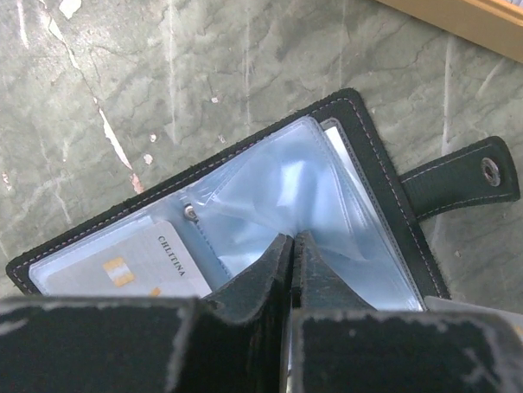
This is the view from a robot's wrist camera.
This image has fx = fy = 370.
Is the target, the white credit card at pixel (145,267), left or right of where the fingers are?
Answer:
left
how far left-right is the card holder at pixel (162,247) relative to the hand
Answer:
left by 5.4 centimeters
